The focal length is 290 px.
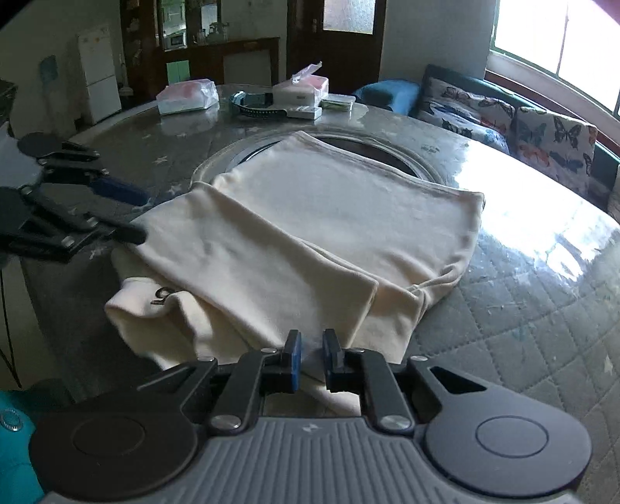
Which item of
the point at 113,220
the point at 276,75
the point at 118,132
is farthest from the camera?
the point at 276,75

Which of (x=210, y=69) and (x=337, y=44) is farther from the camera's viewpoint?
(x=210, y=69)

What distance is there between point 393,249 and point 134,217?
27.2cm

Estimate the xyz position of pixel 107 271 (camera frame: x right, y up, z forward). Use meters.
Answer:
(-0.187, -0.003, 0.218)

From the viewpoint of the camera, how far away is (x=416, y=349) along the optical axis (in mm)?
183

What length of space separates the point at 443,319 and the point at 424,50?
215.3cm

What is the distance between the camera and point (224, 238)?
0.230 m

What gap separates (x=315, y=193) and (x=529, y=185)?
390 mm

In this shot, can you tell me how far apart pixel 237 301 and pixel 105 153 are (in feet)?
1.533

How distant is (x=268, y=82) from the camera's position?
2.245 m

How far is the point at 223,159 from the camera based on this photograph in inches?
14.35

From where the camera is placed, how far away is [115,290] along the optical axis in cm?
20.5

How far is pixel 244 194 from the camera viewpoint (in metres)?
0.298

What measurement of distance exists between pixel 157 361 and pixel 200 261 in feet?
0.281

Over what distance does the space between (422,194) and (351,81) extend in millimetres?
2300

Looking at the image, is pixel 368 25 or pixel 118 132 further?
pixel 368 25

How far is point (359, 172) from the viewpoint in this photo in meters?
0.343

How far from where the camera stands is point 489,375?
166mm

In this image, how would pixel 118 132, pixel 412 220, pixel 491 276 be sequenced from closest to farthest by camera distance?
pixel 491 276 < pixel 412 220 < pixel 118 132

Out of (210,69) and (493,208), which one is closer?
(493,208)

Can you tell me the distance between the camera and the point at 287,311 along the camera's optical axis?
186mm

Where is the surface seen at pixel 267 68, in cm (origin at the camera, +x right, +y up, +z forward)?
(-39.5, 183.3, 214.3)

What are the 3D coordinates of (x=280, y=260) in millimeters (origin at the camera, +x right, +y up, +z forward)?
(-22, 6, 215)
